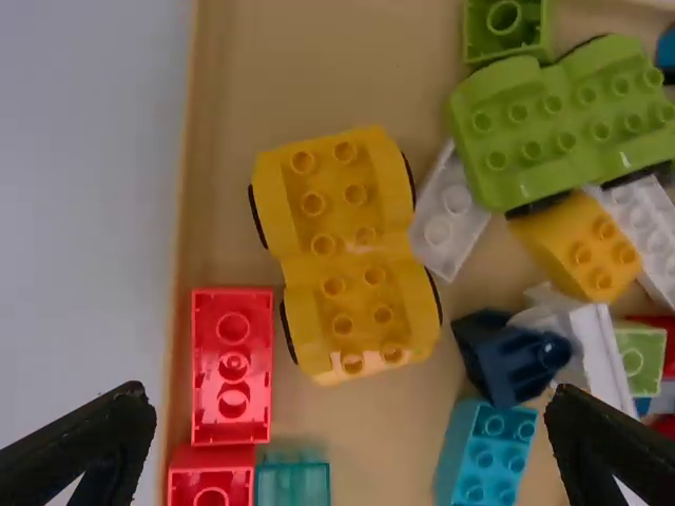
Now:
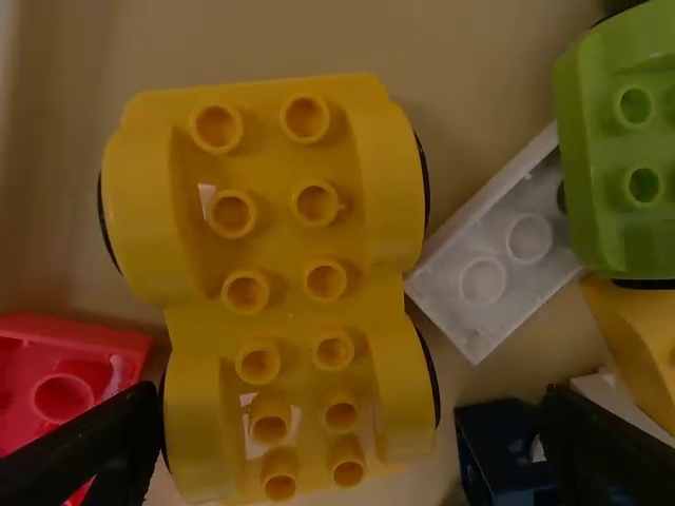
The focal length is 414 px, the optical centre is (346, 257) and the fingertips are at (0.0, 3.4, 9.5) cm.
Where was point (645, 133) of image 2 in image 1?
[492, 134]
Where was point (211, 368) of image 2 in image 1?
[308, 290]
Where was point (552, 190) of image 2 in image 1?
[461, 171]
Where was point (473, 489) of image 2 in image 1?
[472, 371]
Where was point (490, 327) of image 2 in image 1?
[452, 257]
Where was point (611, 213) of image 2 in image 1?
[486, 177]
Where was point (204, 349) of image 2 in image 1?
[303, 280]
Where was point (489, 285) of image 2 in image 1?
[443, 231]
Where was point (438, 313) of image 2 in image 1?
[421, 253]
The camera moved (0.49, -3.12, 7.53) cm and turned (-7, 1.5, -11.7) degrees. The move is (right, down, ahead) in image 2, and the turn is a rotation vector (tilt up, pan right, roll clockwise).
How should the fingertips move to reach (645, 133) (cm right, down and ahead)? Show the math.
Same point in image 1: (492, 134)
Lens distortion: small
Corrected for the turn = (492, 134) rotated by (7, -1.5, 11.7) degrees = (513, 111)
Disparity in x = 513 − 645 = -132 px
Pixels from centre = 513 − 346 = 167 px
Depth = (focal length × move right − pixels from centre × move ahead) ÷ disparity = (414 × 0.49 − 167 × 7.53) ÷ (-132) = (202.86 − 1257.51) ÷ (-132) = -1054.65 ÷ (-132) = 8.0 cm
Right of the camera = (x − centre x) × depth ÷ focal length = (645 − 346) × 8.0 ÷ 414 = 5.8 cm
Down from the camera = (y − centre y) × depth ÷ focal length = (133 − 257) × 8.0 ÷ 414 = -2.4 cm
From the fingertips = (right, down, depth) − fingertips = (5.8, -2.4, 8.0) − (0.0, 3.4, 9.5) = (5.8, -5.8, -1.5) cm
Between the fingers? no
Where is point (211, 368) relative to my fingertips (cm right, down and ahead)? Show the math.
Same point in image 1: (308, 290)
Lens distortion: small
Corrected for the turn = (308, 290) rotated by (7, -1.5, 11.7) degrees = (296, 230)
Disparity in y = 230 − 368 = -138 px
Pixels from centre = 230 − 257 = -27 px
Depth = (focal length × move down − pixels from centre × move ahead) ÷ disparity = (414 × (-3.12) − (-27) × 7.53) ÷ (-138) = (-1291.68 − (-203.31)) ÷ (-138) = -1088.37 ÷ (-138) = 7.9 cm
Right of the camera = (x − centre x) × depth ÷ focal length = (211 − 346) × 7.9 ÷ 414 = -2.6 cm
Down from the camera = (y − centre y) × depth ÷ focal length = (368 − 257) × 7.9 ÷ 414 = 2.1 cm
From the fingertips = (right, down, depth) − fingertips = (-2.6, 2.1, 7.9) − (0.0, 3.4, 9.5) = (-2.6, -1.3, -1.6) cm
Between the fingers? no
